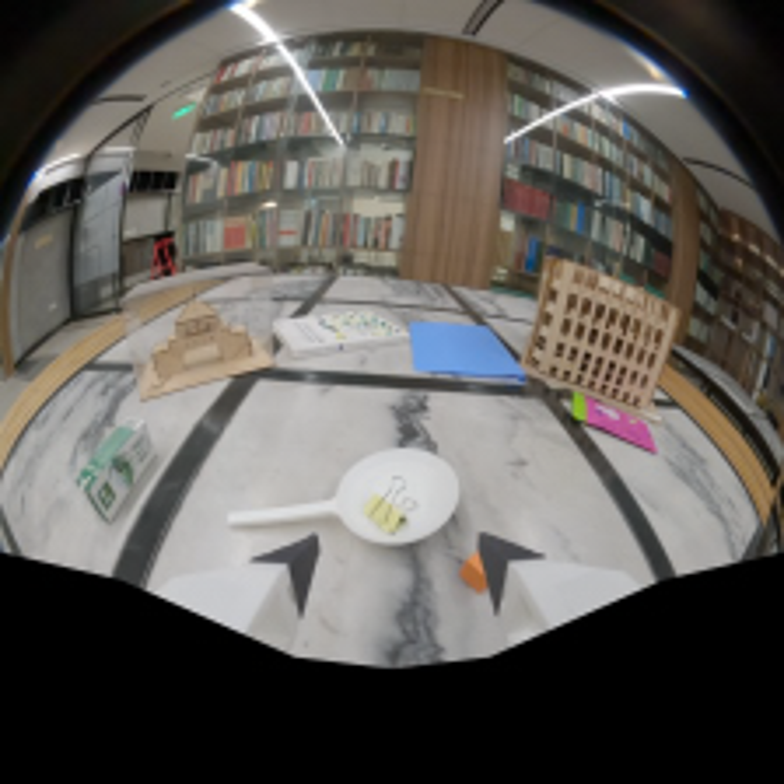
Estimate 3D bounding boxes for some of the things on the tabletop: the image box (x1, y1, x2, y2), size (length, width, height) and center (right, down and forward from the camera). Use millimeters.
white pan: [228, 448, 458, 546], [216, 100, 39], [-47, 99, 285] mm

